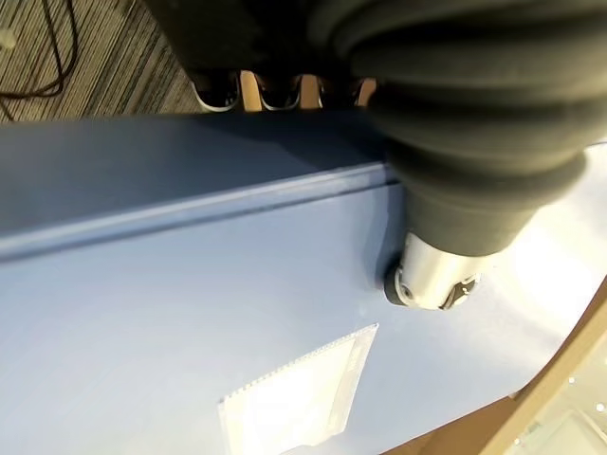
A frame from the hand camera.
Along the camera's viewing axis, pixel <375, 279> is 4 inches out.
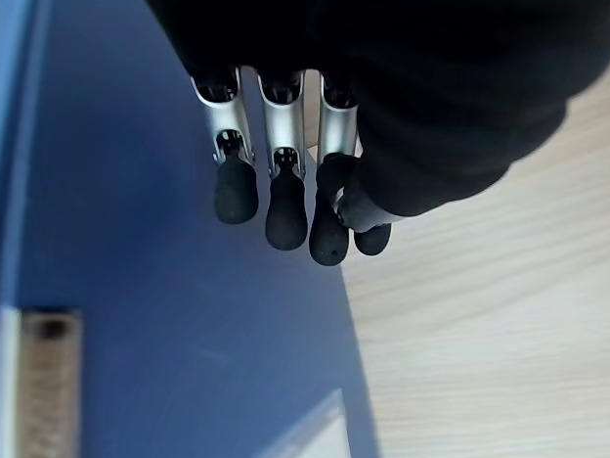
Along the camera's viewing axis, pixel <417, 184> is 3 inches out.
